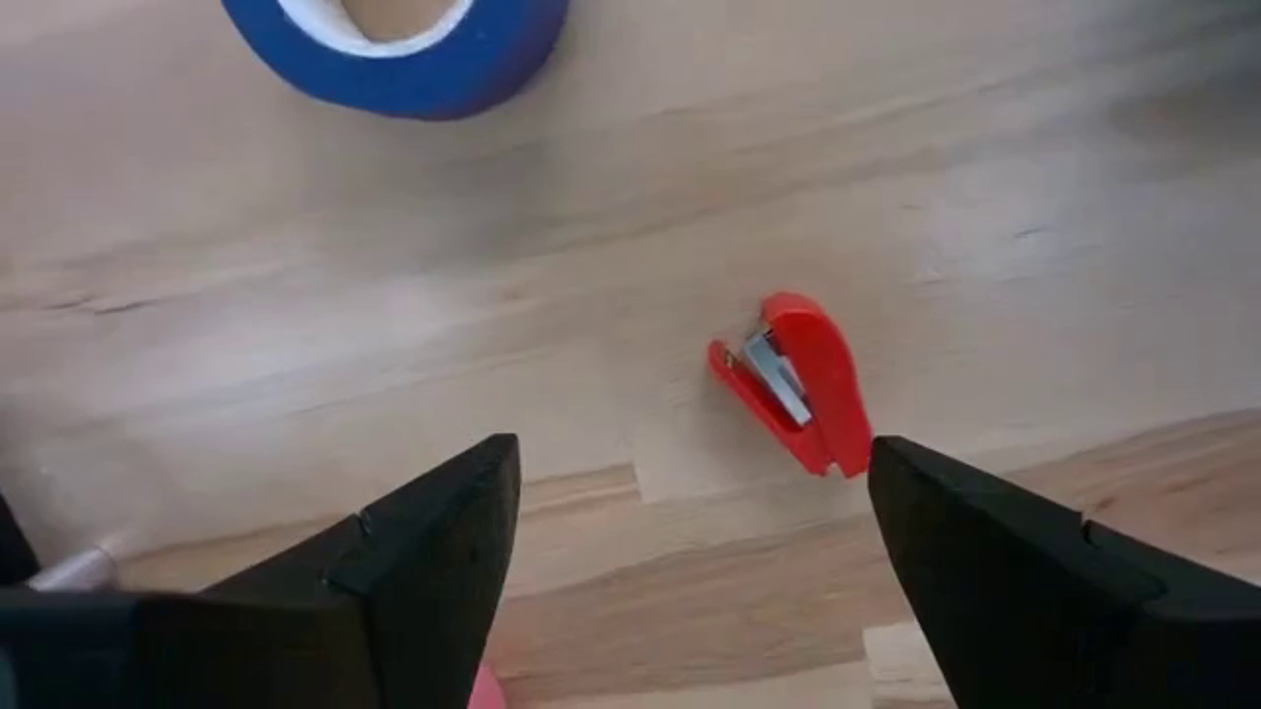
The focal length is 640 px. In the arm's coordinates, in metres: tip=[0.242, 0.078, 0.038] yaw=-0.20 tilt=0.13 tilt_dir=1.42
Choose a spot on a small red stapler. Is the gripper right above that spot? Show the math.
Small red stapler: pixel (798, 385)
Going straight down, the gripper lands at: (680, 402)
Offset right in the image ≈ 0.023 m
Offset up in the image ≈ 0.009 m
Image right, in the arm's axes = (cos(yaw), sin(yaw)) = (cos(-0.20), sin(-0.20)) = (0.980, -0.199)
Image up, in the arm's axes = (-sin(yaw), cos(yaw)) = (0.199, 0.980)
Move = offset right × image right + offset up × image up = 0.023 × (0.980, -0.199) + 0.009 × (0.199, 0.980) = (0.024, 0.004) m
Goal = tip + move = (0.242, 0.078) + (0.024, 0.004) = (0.266, 0.082) m
Distance to move = √(0.024² + 0.004²) = 0.024 m
Lined up (within 0.02 m)? 0.024 ≥ 0.02, so no
